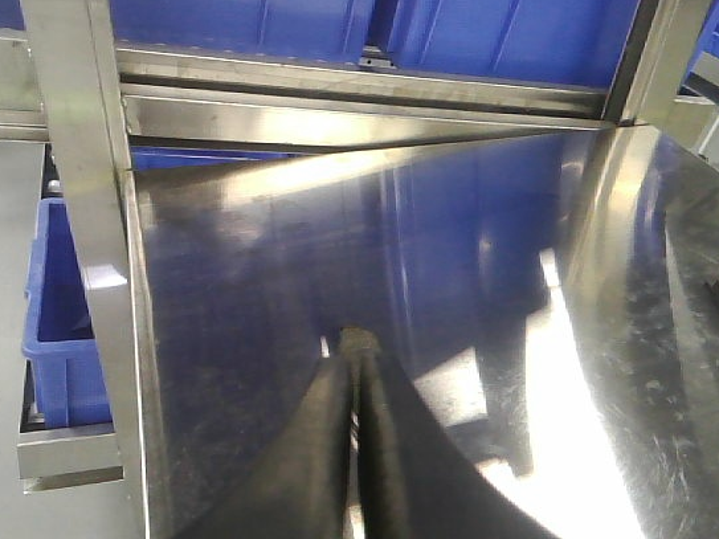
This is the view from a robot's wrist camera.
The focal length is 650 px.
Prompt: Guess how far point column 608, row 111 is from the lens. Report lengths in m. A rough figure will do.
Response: 0.79 m

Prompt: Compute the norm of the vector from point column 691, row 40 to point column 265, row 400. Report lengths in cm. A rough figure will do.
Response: 64 cm

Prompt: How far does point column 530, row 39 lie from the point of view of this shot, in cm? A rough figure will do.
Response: 78 cm

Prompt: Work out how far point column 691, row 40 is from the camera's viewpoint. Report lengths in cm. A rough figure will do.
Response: 73 cm

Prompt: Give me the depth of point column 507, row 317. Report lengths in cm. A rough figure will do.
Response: 49 cm

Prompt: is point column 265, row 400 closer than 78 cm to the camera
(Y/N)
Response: Y

